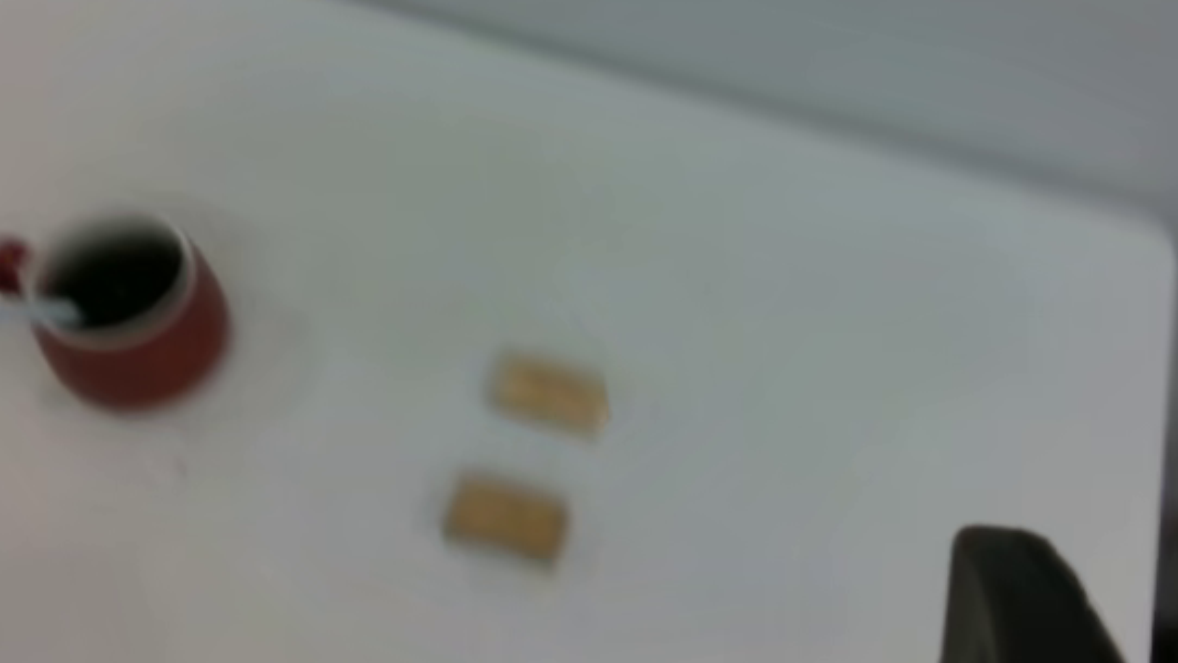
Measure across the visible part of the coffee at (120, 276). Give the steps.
True span ≈ 6.4 cm
Edge pixels: (71, 301), (180, 246)
Apparent span = sqrt((180 - 71)^2 + (301 - 246)^2) = 122 px
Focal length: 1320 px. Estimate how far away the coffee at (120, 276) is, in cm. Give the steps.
Depth = focal length * true span / apparent span = 1320 * 6.4 / 122 = 69.2 cm
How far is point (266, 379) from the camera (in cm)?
73.6
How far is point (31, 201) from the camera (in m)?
0.775
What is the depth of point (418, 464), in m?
0.722
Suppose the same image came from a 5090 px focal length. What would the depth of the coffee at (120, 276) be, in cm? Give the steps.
Depth = focal length * true span / apparent span = 5090 * 6.4 / 122 = 267.0 cm
